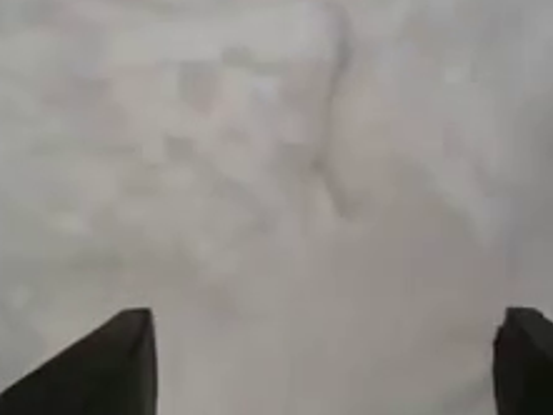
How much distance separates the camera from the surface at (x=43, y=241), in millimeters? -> It's about 324 mm away.
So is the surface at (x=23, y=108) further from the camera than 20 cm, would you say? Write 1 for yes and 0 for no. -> 1
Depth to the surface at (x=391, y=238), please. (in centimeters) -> Around 24.4 cm.
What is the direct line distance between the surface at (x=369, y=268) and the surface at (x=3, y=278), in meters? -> roughly 0.168 m
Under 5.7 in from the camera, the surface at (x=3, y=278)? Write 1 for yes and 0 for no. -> 0
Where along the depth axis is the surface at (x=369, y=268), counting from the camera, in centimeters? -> The camera is 24.6 cm from the surface at (x=369, y=268).
